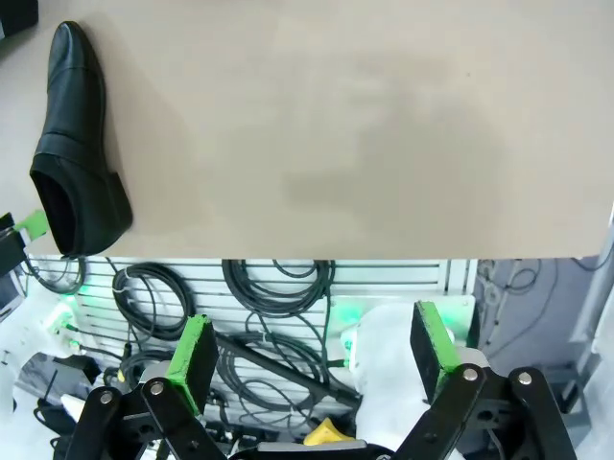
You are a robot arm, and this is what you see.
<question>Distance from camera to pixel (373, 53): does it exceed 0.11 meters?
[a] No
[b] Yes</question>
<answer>b</answer>
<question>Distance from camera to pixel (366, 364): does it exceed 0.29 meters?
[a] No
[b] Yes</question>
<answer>b</answer>
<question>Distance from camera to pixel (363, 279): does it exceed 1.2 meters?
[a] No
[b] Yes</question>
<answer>a</answer>
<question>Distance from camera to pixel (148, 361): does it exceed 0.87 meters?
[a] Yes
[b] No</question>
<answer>b</answer>
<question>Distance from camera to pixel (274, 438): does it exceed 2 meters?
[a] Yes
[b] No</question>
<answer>b</answer>
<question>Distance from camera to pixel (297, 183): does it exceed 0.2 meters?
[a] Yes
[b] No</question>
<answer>a</answer>
